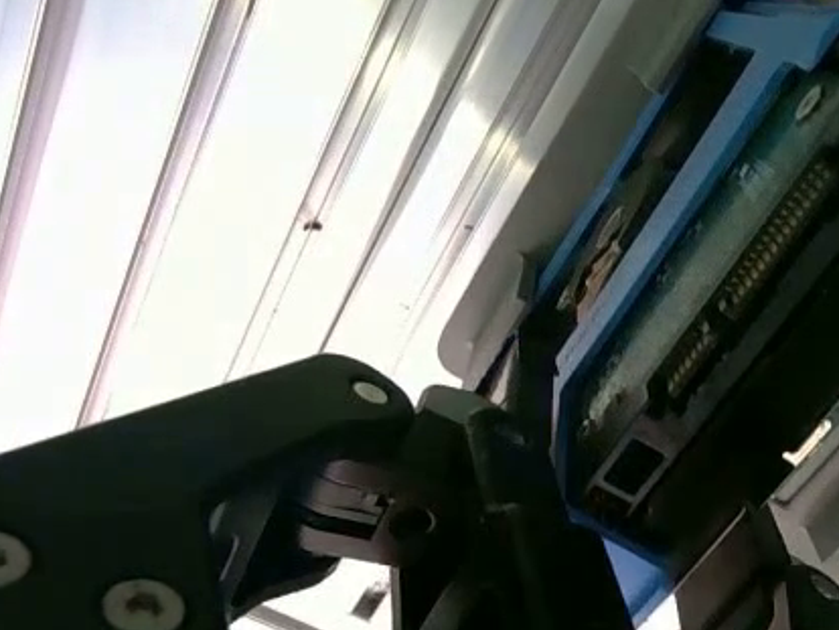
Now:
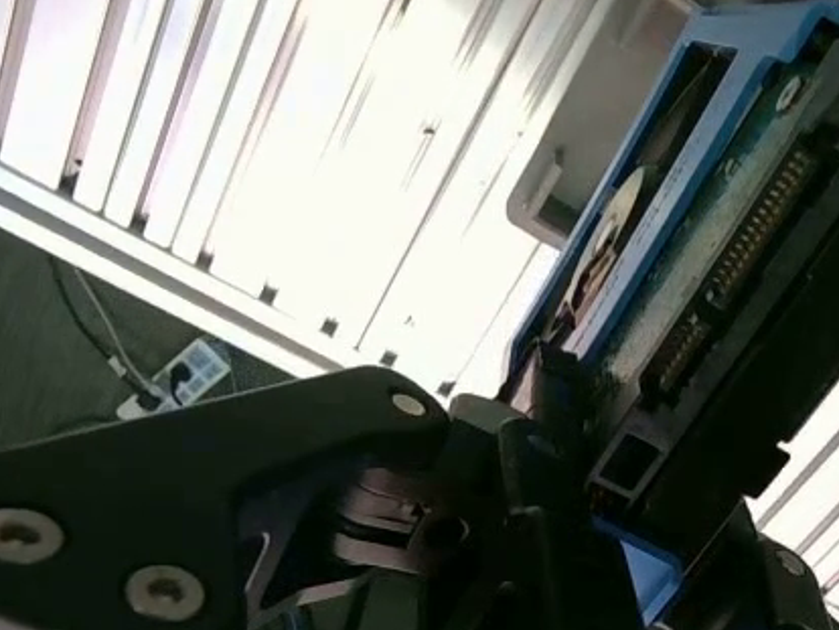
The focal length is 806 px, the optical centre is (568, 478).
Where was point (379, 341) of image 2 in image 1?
hidden
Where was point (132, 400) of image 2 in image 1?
hidden
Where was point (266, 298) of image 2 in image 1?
hidden
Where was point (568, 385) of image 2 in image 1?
moved
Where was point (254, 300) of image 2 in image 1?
hidden
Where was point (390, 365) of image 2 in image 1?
hidden
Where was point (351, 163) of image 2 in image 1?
[179, 281]
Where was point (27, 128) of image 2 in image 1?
out of view
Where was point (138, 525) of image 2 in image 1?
on the gripper
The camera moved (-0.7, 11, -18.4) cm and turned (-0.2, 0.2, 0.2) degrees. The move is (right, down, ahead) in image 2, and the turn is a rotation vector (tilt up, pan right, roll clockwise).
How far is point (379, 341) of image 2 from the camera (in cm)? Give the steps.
Match in image 1: hidden, so can't triangulate
Estimated depth ≈ 49.8 cm
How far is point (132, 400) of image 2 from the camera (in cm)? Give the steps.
Match in image 1: hidden, so can't triangulate
Estimated depth ≈ 142.2 cm
